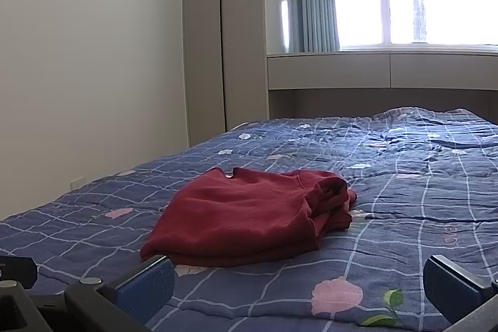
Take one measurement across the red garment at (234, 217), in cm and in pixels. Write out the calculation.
Physical size ≈ 22.4 cm
Endpoints: (161, 217), (351, 217)
Apparent size = 351 - 161 = 190 px
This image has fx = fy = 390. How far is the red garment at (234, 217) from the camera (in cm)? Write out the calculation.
Distance = focal length × physical size / apparent size = 390 × 22.4 / 190 = 46.0 cm
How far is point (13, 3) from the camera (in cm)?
105.4
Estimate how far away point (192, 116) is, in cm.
234.0
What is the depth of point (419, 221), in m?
0.474
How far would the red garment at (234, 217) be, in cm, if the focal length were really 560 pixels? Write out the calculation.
Distance = focal length × physical size / apparent size = 560 × 22.4 / 190 = 66.0 cm
